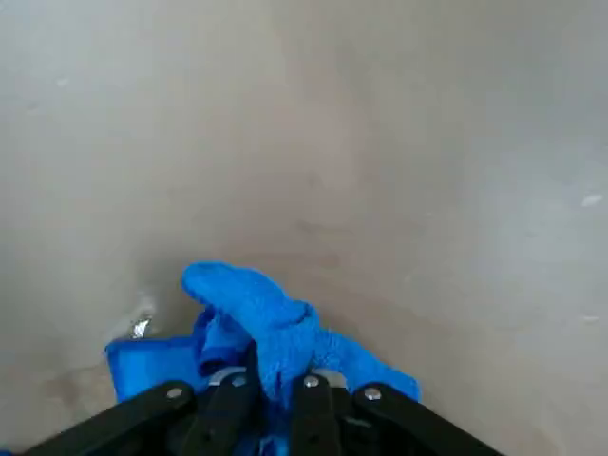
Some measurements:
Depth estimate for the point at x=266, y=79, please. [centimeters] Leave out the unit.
18.8
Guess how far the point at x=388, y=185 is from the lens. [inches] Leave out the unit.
7.6
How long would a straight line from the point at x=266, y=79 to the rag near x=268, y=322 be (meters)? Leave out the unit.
0.127
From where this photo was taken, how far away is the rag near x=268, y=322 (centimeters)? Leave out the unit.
12.1
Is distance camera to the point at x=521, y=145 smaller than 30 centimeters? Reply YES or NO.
YES.
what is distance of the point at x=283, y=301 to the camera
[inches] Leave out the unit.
5.1
